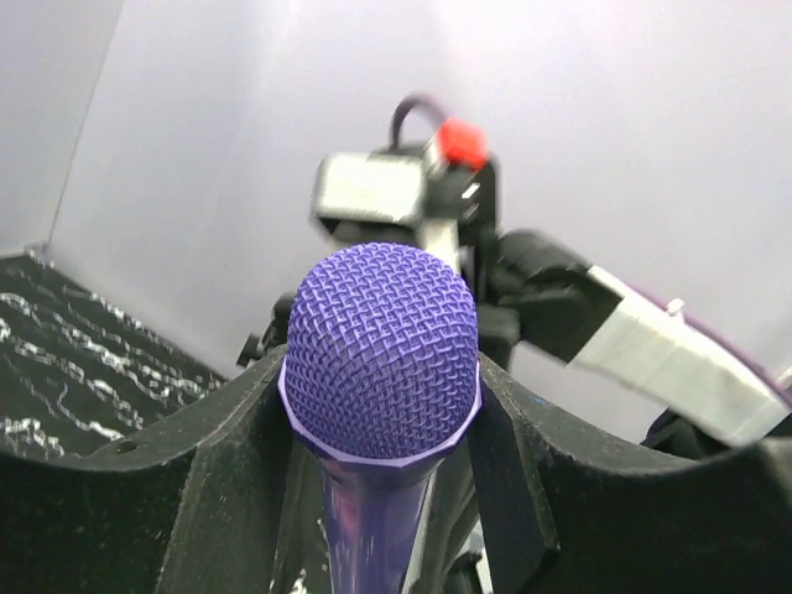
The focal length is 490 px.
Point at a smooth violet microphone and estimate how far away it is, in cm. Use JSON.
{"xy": [380, 392], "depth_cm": 9.6}
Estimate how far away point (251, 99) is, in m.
0.669
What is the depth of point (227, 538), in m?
0.082
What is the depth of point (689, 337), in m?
0.327
